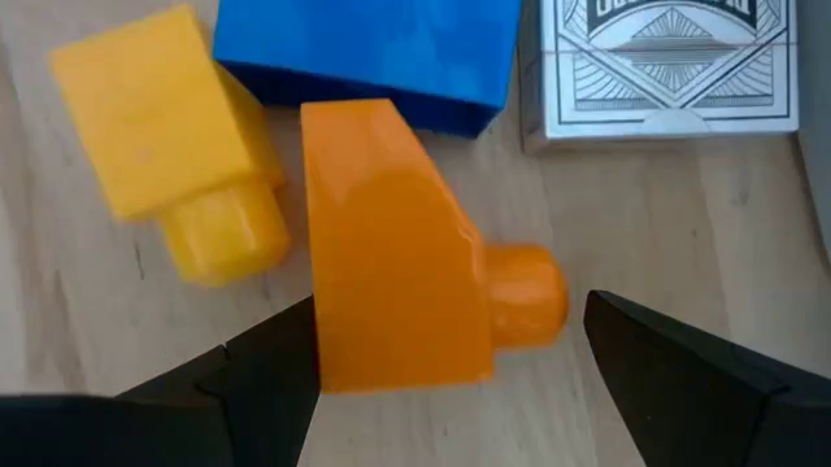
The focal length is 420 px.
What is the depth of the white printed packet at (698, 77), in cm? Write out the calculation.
Actual span: about 6.7 cm
Edges: (535, 77), (797, 77)
Span in pixels = 797 - 535 = 262 px
Distance = focal length * actual span / span in pixels = 420 * 6.7 / 262 = 10.7 cm
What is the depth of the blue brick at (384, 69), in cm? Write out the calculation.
Actual span: about 6.2 cm
Edges: (227, 69), (510, 69)
Span in pixels = 510 - 227 = 283 px
Distance = focal length * actual span / span in pixels = 420 * 6.2 / 283 = 9.2 cm
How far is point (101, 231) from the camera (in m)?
0.117
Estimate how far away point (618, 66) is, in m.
0.104
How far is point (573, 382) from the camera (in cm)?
12.2
